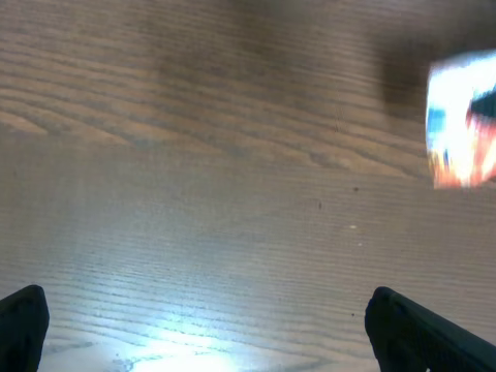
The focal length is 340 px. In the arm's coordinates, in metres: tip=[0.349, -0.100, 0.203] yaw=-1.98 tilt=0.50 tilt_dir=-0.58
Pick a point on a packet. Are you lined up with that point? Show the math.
Packet: at (474, 141)
Going straight down, the gripper lands at: (182, 232)
Gap right in the image ≈ 0.204 m
Gap up in the image ≈ 0.073 m
Image right, in the arm's axes = (cos(yaw), sin(yaw)) = (cos(-1.98), sin(-1.98)) = (-0.398, -0.917)
Image up, in the arm's axes = (-sin(yaw), cos(yaw)) = (0.917, -0.398)
Move = gap right × image right + gap up × image up = 0.204 × (-0.398, -0.917) + 0.073 × (0.917, -0.398) = (-0.014, -0.216) m
Goal = tip + move = (0.349, -0.100) + (-0.014, -0.216) = (0.335, -0.316) m
Length of the move = √((-0.014)² + (-0.216)²) = 0.216 m
Lined up (within 0.02 m)? 0.216 ≥ 0.02, so no
